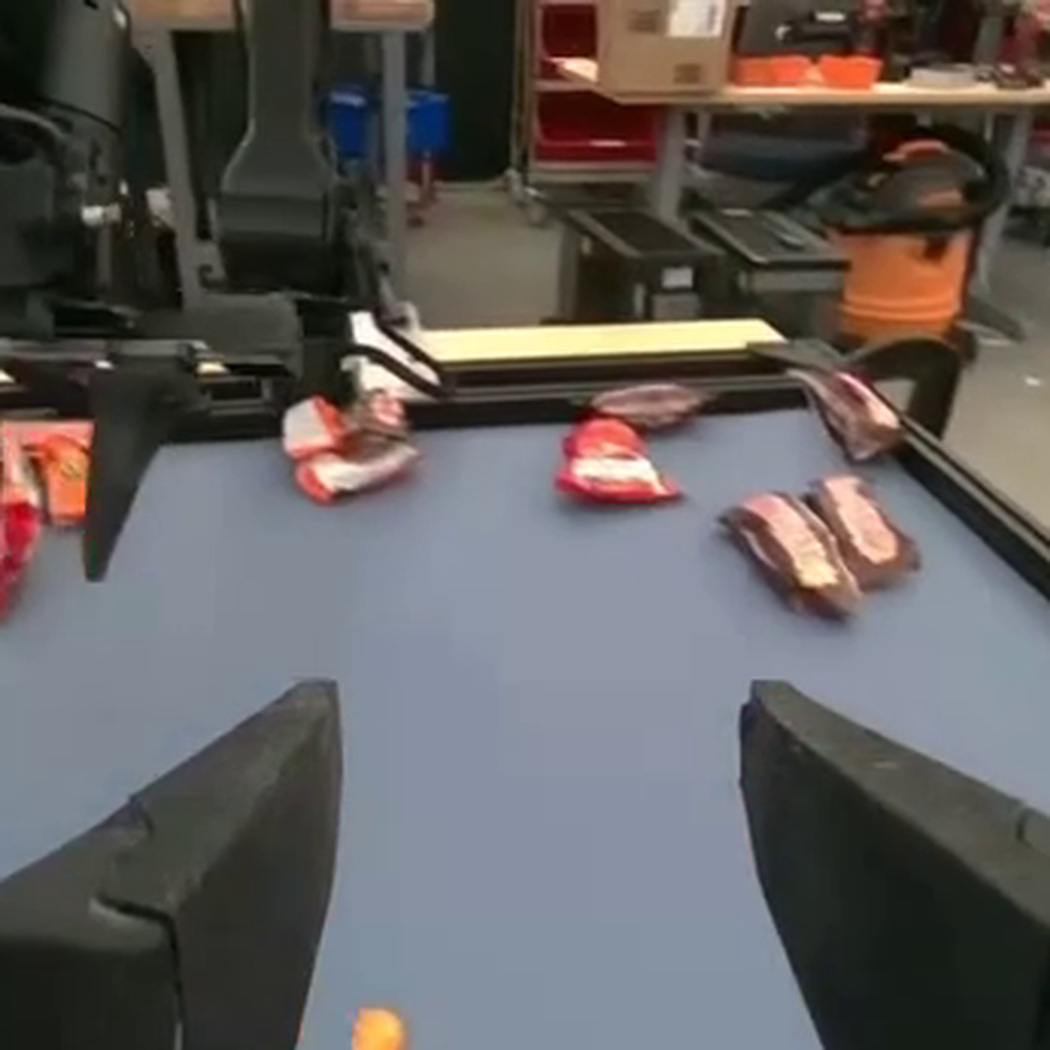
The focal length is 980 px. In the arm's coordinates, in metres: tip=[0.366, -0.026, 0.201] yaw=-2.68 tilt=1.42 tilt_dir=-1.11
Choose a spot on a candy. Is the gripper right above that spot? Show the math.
Candy: pixel (878, 550)
Where the gripper would land: below the picture
Gap right in the picture ~ 0.198 m
Gap up in the picture ~ 0.342 m
Picture right, in the arm's axes = (cos(yaw), sin(yaw)) = (cos(-2.68), sin(-2.68)) = (-0.895, -0.445)
Picture up, in the arm's axes = (-sin(yaw), cos(yaw)) = (0.445, -0.895)
Move = gap right * picture right + gap up * picture up = 0.198 * (-0.895, -0.445) + 0.342 * (0.445, -0.895) = (-0.025, -0.394) m
Target = tip + move = (0.366, -0.026) + (-0.025, -0.394) = (0.341, -0.420) m
Length of the move = sqrt((-0.025)**2 + (-0.394)**2) = 0.395 m
Lined up (within 0.02 m)? 0.395 >= 0.02, so no
